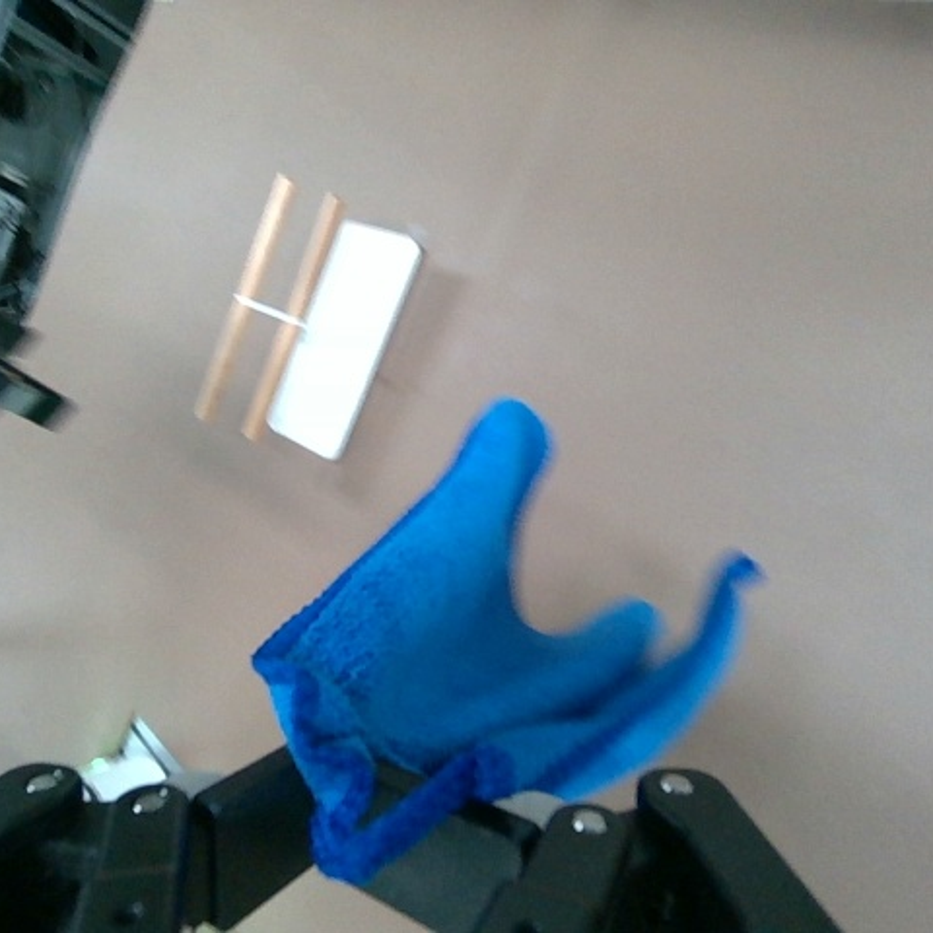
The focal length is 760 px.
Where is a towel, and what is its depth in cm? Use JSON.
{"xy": [416, 669], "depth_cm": 15.4}
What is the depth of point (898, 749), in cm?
48.8
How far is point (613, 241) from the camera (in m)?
0.654
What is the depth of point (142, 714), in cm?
90.2
